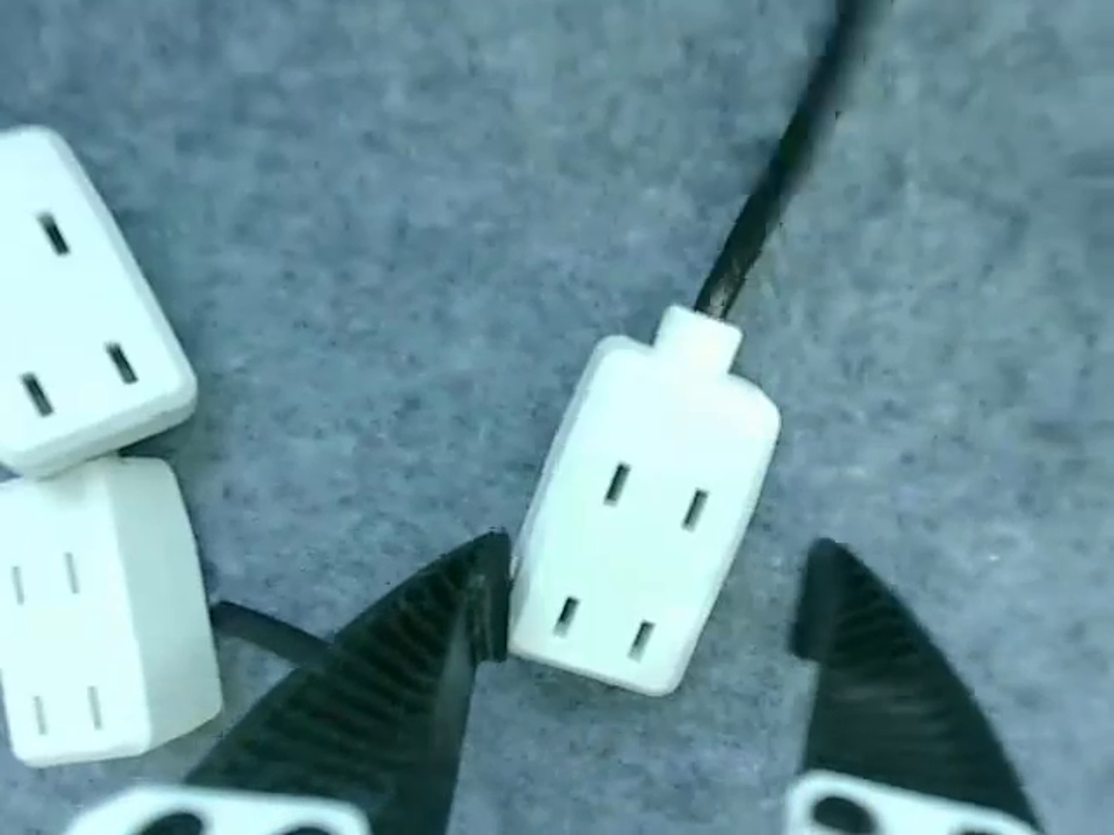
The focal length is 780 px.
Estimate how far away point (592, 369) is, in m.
0.11
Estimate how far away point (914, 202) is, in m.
0.11
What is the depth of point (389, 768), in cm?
8.2
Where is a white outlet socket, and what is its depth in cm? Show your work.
Pixel: (643, 512)
Edges: (581, 673), (711, 317)
Apparent span = √((711 − 581)² + (673 − 317)²) = 379 px
Real span ≈ 5.3 cm
Distance = focal length × real span ÷ apparent span = 780 × 5.3 ÷ 379 = 10.9 cm
